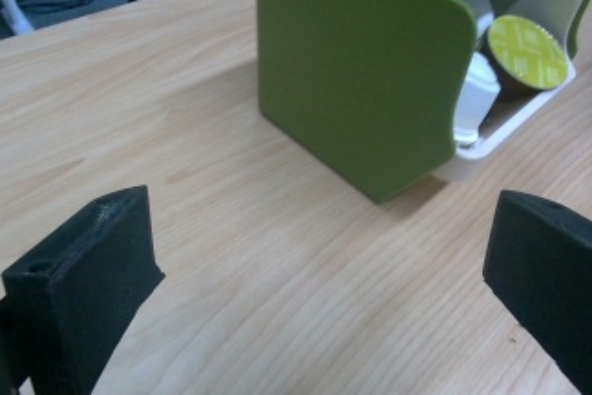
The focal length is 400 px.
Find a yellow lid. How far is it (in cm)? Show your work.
Location: (527, 50)
Endpoints: (496, 21), (560, 85)
Span in pixels = sqrt((560 - 496)^2 + (85 - 21)^2) = 91 px
True span: about 5.3 cm
Depth = focal length * true span / span in pixels = 400 * 5.3 / 91 = 23.3 cm
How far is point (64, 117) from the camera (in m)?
0.296
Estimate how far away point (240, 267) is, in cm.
22.0
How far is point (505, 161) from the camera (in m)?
0.279
